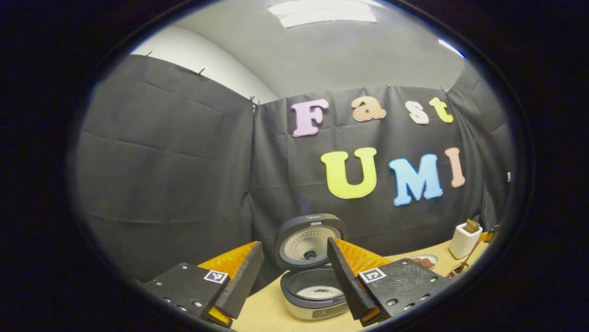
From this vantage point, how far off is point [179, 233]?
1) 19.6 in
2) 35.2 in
1
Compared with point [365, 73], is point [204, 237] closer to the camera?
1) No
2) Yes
2
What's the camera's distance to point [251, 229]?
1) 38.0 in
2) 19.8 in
1
